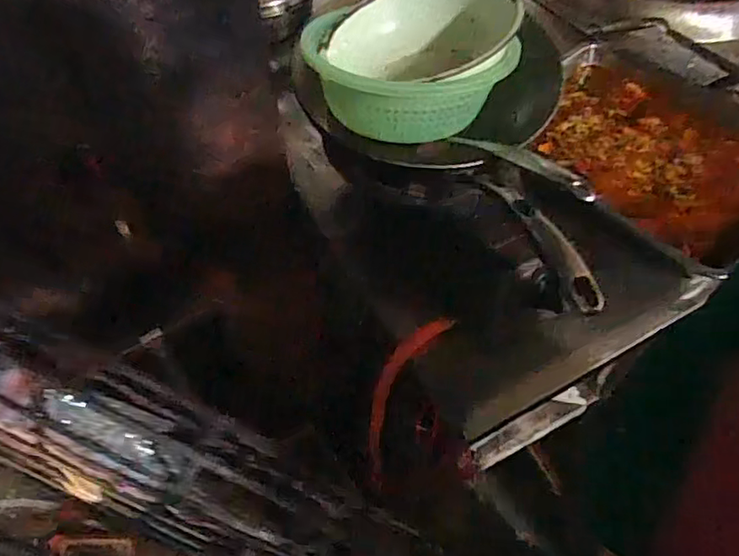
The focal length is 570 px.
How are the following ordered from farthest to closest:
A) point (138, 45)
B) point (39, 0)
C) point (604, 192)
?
point (604, 192) > point (138, 45) > point (39, 0)

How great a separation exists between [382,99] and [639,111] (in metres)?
0.477

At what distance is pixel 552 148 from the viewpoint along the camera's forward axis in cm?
84.8

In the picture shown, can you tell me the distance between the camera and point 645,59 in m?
0.960

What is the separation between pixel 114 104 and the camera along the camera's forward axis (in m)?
0.559

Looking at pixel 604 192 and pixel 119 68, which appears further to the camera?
pixel 604 192

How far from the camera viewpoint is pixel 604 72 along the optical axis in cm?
93.5

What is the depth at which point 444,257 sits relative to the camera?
671mm

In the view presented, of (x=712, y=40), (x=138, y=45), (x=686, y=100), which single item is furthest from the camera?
(x=712, y=40)

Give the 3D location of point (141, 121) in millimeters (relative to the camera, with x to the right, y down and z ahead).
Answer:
(-242, -165, 582)

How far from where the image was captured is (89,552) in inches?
23.18

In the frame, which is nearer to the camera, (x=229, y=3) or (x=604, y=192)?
(x=229, y=3)

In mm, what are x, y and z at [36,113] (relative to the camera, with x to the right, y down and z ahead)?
(-327, -162, 532)

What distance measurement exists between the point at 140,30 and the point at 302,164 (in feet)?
1.140

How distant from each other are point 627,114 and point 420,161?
436 millimetres

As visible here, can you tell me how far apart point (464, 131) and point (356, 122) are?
0.420 feet

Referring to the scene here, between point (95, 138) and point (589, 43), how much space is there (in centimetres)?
77.6

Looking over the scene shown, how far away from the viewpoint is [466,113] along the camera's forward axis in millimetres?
658

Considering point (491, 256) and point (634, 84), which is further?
point (634, 84)

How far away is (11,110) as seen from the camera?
520mm

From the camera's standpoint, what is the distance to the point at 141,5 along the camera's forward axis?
496 millimetres

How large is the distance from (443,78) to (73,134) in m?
0.387

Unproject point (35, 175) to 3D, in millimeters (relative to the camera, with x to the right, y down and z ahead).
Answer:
(-348, -106, 566)
